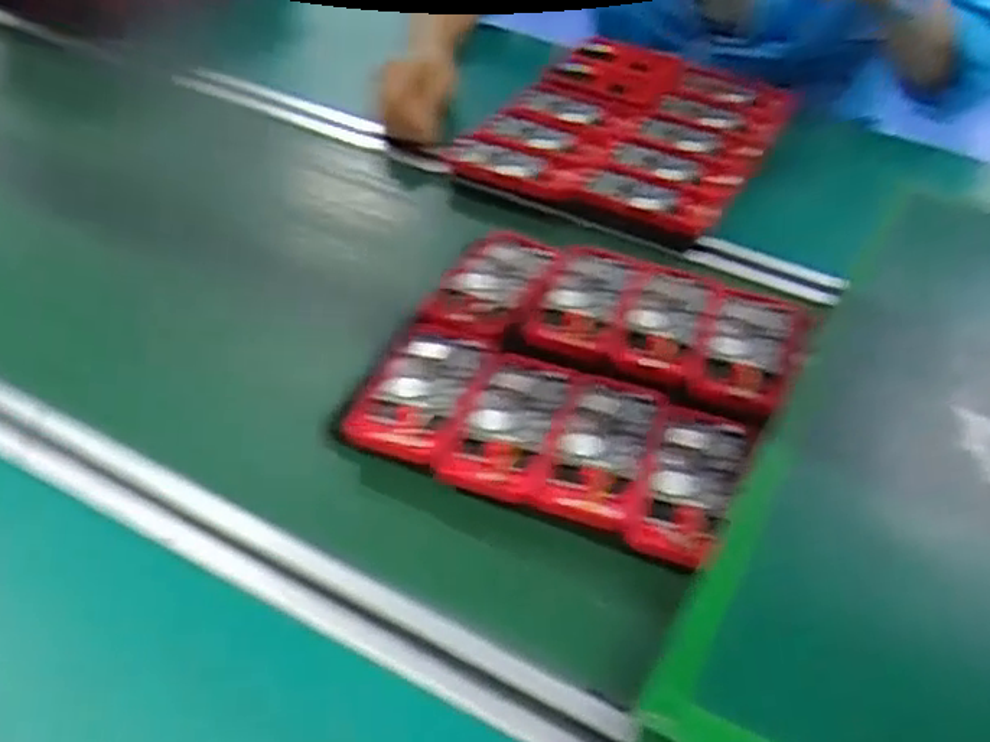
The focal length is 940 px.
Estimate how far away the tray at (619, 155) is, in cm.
98.1
